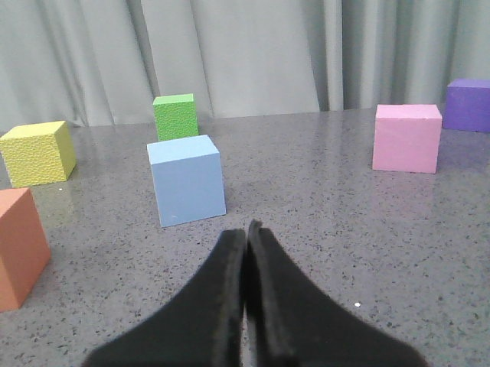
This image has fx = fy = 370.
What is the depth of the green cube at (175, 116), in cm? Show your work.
True size ≈ 5.8 cm
Endpoints: (155, 119), (195, 114)
Apparent size = √((195 − 155)² + (119 − 114)²) = 40 px
Depth = focal length × true size / apparent size = 370 × 5.8 / 40 = 53.6 cm
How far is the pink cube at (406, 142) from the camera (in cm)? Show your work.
True size ≈ 7.5 cm
Endpoints: (405, 170), (409, 105)
Apparent size = √((409 − 405)² + (170 − 105)²) = 65 px
Depth = focal length × true size / apparent size = 370 × 7.5 / 65 = 42.7 cm
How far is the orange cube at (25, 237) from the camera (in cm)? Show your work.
True size ≈ 7.8 cm
Endpoints: (25, 188), (25, 299)
Apparent size = 299 − 188 = 111 px
Depth = focal length × true size / apparent size = 370 × 7.8 / 111 = 26.0 cm
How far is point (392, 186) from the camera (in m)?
0.378
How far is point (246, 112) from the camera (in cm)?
69.8
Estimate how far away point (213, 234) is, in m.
0.320
